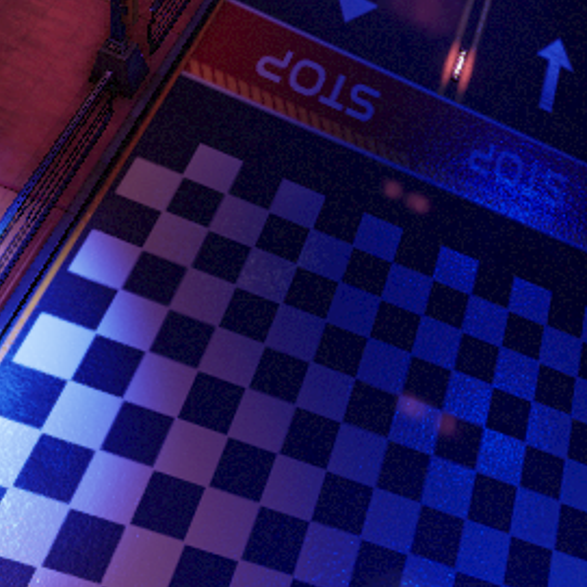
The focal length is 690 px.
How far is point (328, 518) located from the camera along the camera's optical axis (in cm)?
1202

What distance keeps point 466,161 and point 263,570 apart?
10.00 metres

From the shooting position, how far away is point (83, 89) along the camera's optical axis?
48.0ft

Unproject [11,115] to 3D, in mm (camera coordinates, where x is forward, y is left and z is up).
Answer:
(14070, 5055, 3320)

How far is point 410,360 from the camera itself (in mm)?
13554

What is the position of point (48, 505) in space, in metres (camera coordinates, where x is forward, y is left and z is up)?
(11.47, 3.59, -3.24)

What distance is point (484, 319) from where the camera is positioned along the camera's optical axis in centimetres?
1426

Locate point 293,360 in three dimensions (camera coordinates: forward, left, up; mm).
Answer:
(13143, -111, -1249)

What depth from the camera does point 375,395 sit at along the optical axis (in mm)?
13123

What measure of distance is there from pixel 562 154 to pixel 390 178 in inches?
194

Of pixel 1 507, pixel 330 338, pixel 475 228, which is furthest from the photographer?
pixel 475 228

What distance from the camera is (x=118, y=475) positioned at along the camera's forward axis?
11808mm

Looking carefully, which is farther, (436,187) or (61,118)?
(436,187)

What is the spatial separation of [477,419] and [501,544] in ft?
7.75

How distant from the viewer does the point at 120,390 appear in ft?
40.7

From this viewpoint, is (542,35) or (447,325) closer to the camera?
(447,325)

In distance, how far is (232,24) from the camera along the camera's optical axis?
645 inches

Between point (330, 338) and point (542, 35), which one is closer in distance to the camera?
point (330, 338)

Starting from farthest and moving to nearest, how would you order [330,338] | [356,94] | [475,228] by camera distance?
[356,94] → [475,228] → [330,338]

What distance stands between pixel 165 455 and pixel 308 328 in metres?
3.43

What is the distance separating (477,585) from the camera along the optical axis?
11.9 meters

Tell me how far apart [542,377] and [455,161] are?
551 centimetres

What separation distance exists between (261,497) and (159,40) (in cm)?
971
